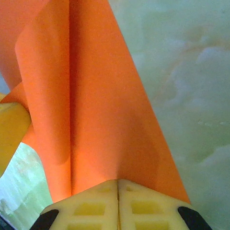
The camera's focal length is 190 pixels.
Where along the depth axis is point (45,137), counting from the camera? Report lengths in centimeters.

about 9.4 centimeters

How much is the distance from the sheet @ (95,95) to point (164,94)? Report lengths in centimeters.

about 3.0 centimeters

How far into the scene is the sheet @ (95,95), counting from the camera? Report lengths in centimeters.

about 7.8 centimeters

From the camera, how far is point (1,203)? Report lengths in centimeters.

about 34.8 centimeters

Depth-wise, how much farther is point (15,166) than point (164,94)? Report lengths in centimeters.

about 13.3 centimeters

How much distance separates the camera from point (152,209)? Report lengths in centimeters.

about 7.1 centimeters

Distance, point (1,203) to point (15,166)? Report lengths in centimeters.

about 22.2 centimeters

